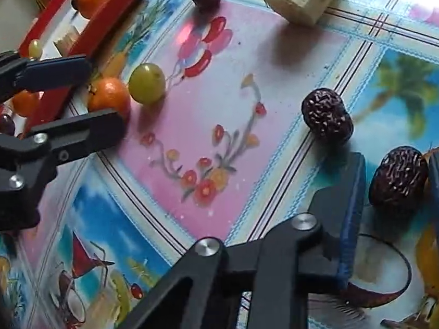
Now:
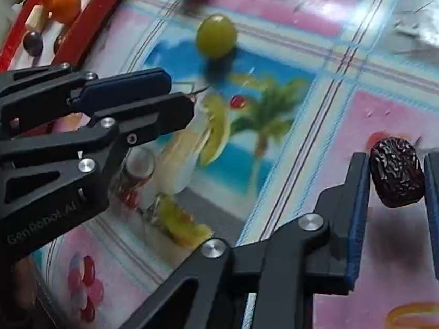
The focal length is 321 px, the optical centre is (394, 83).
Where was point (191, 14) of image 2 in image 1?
[105, 163]
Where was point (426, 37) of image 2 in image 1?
hidden
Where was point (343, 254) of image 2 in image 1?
on the gripper
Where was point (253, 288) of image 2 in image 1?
on the gripper
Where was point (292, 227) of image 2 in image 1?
on the gripper
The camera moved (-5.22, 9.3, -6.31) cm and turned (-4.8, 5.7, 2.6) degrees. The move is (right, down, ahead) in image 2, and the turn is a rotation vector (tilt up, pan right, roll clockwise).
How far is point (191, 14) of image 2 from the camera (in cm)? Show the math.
Match in image 1: (105, 163)
Lens distortion: too large to triangulate
Depth: about 18.1 cm
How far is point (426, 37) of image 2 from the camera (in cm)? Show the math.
Match in image 1: hidden, so can't triangulate
Depth: about 17.0 cm
